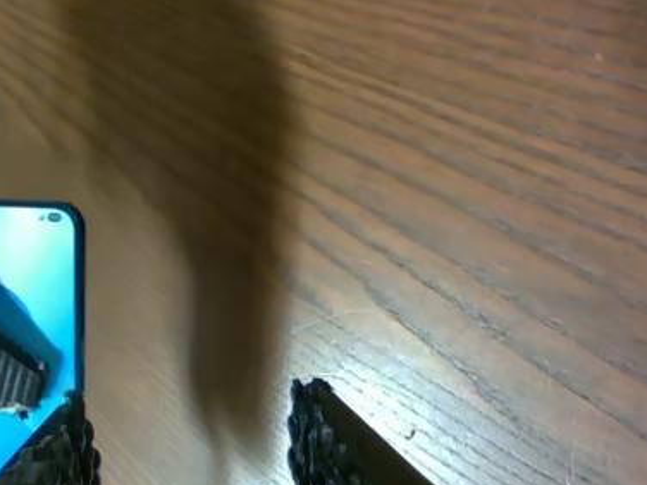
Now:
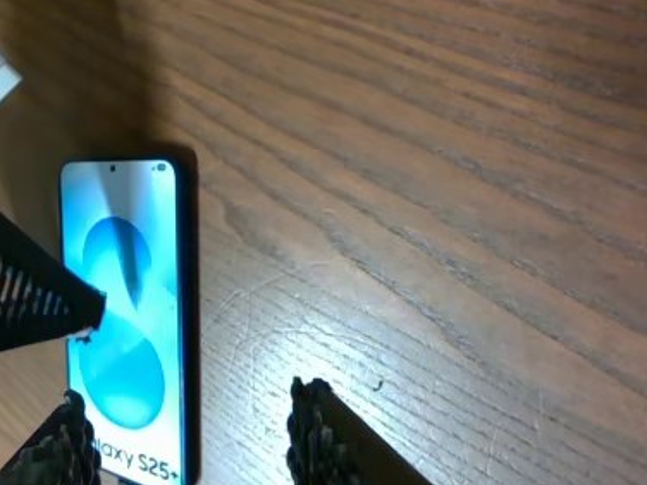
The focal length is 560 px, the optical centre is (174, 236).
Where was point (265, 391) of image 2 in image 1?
hidden
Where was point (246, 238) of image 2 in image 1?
[287, 284]
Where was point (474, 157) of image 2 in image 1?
[506, 219]
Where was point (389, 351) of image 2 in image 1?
[422, 401]
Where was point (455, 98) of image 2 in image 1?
[488, 163]
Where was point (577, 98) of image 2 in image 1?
[607, 169]
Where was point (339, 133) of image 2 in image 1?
[378, 190]
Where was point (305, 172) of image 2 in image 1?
[345, 225]
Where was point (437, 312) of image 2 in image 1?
[470, 365]
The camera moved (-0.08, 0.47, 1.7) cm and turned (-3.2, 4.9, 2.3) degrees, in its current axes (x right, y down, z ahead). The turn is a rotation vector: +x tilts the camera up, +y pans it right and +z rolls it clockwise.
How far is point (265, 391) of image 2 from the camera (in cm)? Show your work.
In image 1: hidden, so can't triangulate
Depth ≈ 23.1 cm
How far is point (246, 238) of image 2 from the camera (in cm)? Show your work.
In image 1: (287, 284)
Lens distortion: small
Without the rotation = (287, 284) rotated by (3.2, -4.9, -2.3) degrees = (239, 249)
Shift in y = 249 - 238 = 11 px
Pixels from centre = 249 - 236 = 13 px
Depth = (focal length · move down - pixels from centre · move ahead) / shift = (560 · 0.47 - 13 · 1.7) / 11 = (263.2 - 22.1) / 11 = 241.1 / 11 = 21.9 cm
